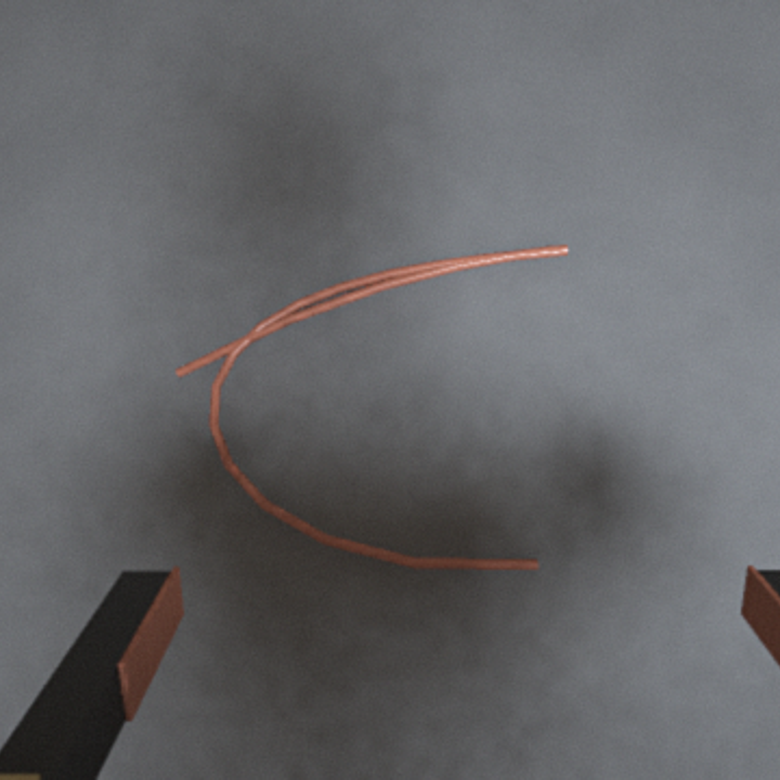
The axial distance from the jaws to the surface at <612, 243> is 0.152 m.
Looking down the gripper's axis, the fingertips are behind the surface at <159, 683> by 0.097 m.
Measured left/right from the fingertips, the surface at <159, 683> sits 0.095 m left.
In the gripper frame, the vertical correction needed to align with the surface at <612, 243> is 0.047 m up.
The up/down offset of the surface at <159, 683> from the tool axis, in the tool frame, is 0.098 m down.
